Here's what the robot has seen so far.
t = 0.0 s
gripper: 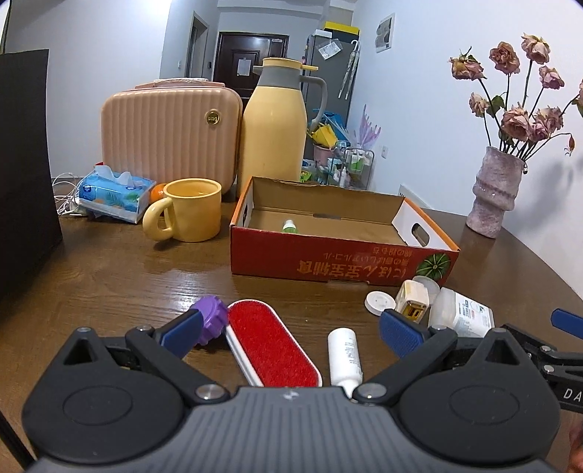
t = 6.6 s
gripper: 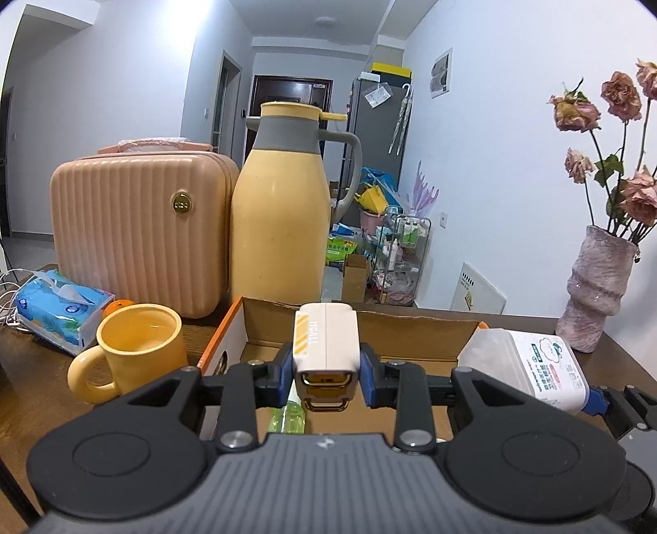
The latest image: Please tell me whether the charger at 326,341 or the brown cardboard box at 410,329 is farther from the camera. the brown cardboard box
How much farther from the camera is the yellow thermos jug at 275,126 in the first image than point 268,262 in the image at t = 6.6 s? 4.8 in
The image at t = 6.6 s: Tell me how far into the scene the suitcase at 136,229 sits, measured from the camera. approximately 13.8 in
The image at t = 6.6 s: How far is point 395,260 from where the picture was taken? approximately 81.2 in
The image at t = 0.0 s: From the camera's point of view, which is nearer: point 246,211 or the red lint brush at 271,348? the red lint brush at 271,348
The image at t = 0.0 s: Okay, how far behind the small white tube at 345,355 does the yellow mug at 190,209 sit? approximately 6.2 in
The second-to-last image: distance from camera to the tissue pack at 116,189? approximately 16.2 in
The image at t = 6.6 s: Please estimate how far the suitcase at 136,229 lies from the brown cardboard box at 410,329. approximately 15.4 in
